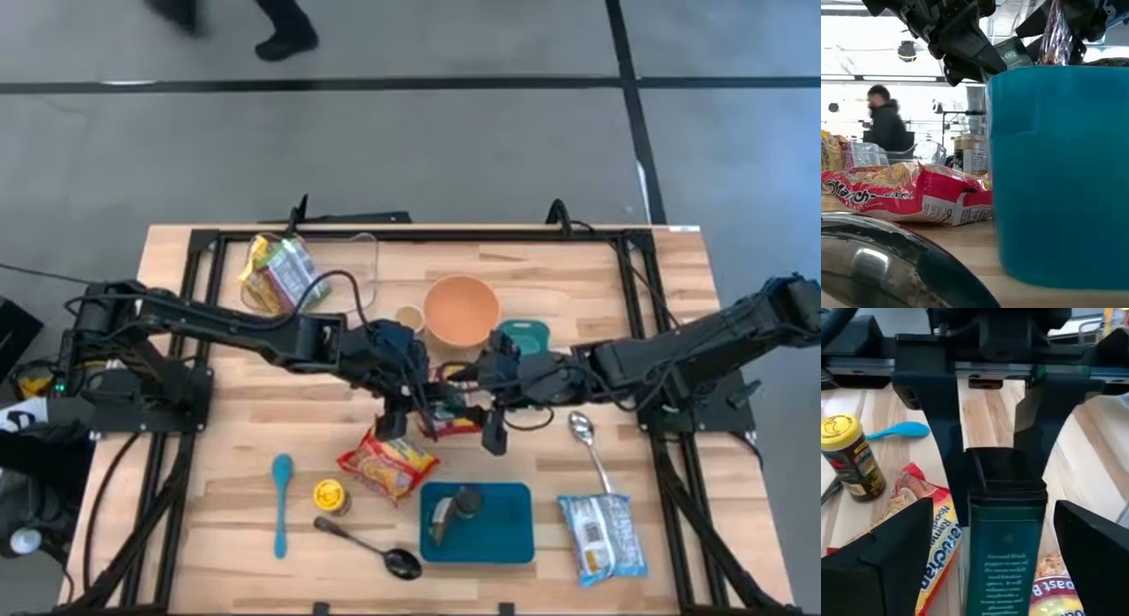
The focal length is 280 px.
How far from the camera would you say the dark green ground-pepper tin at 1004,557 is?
about 0.111 m

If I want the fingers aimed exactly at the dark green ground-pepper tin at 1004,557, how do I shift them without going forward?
right: 0.004 m; down: 0.018 m

